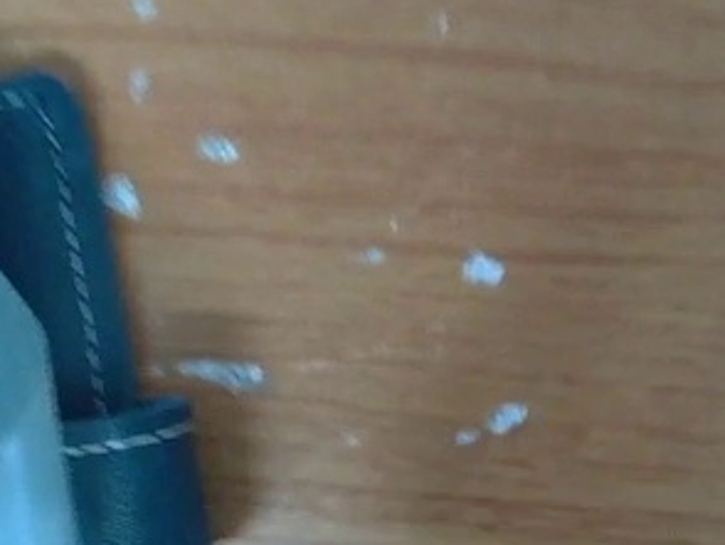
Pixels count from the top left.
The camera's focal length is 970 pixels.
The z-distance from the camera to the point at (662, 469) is 0.111 metres.
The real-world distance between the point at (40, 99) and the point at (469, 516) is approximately 0.071 metres.
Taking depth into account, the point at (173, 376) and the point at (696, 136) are 0.068 metres apart.
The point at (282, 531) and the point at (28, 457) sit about 0.031 metres from each other.
